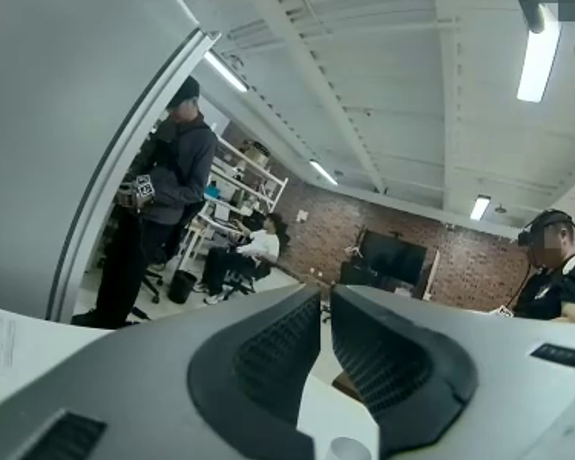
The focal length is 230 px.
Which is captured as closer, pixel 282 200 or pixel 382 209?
pixel 382 209

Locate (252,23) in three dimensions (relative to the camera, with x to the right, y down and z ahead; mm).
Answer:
(-491, -2218, 1924)

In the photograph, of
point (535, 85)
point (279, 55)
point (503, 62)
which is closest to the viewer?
point (535, 85)

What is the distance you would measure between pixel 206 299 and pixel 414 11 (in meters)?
3.433

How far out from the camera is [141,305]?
76.40 inches

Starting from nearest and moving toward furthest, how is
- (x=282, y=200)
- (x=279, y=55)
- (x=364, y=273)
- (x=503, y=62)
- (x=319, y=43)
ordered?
1. (x=503, y=62)
2. (x=319, y=43)
3. (x=279, y=55)
4. (x=364, y=273)
5. (x=282, y=200)

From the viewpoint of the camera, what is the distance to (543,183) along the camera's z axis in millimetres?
2048

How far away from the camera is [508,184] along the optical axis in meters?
2.543

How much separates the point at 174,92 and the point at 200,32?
172mm

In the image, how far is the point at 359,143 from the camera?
346.0 centimetres

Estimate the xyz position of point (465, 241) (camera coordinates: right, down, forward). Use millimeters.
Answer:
(3493, 417, 3908)

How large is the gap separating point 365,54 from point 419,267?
3.586 meters

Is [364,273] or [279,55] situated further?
[364,273]

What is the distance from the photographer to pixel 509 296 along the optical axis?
3.368m

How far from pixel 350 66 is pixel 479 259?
14.223 ft

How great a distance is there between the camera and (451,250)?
3.989 meters

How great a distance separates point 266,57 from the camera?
2406 mm

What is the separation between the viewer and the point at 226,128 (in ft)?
13.743

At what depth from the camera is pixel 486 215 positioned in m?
3.690

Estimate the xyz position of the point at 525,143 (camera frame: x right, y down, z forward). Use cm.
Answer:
(265.0, -80.4, 165.5)

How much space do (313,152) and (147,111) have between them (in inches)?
172.16

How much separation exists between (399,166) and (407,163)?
0.757 feet

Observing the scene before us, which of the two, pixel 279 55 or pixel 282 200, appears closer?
pixel 279 55
